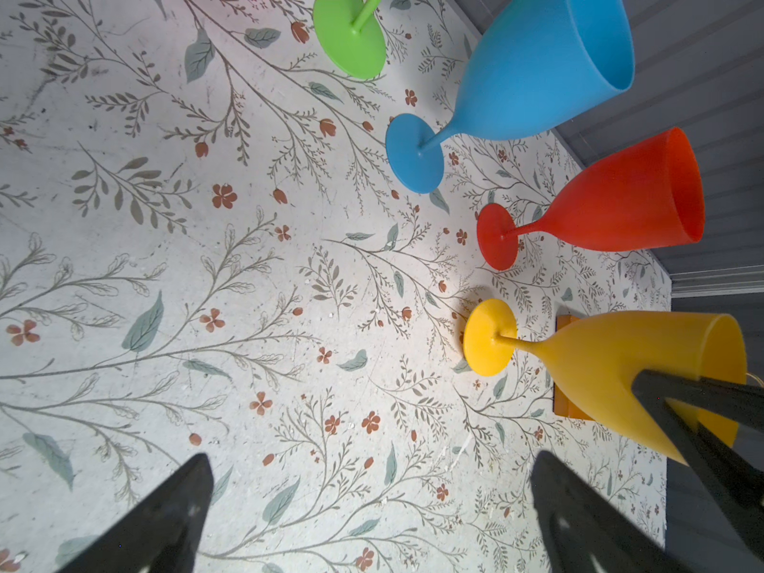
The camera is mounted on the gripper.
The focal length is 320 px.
Prompt: Which side of the yellow goblet near x=595, y=355 is the tabletop covering near x=190, y=281 not on, left or right?
Response: right

Prompt: To get the yellow goblet near x=595, y=355 out of the picture by the longest sideways route, do I slide it left or right?
Response: left

Prompt: For 'the gripper does not have the tabletop covering near x=190, y=281 on its ___ side' to be inaccurate in the camera view, which word goes in the blank, left or right?
Response: left

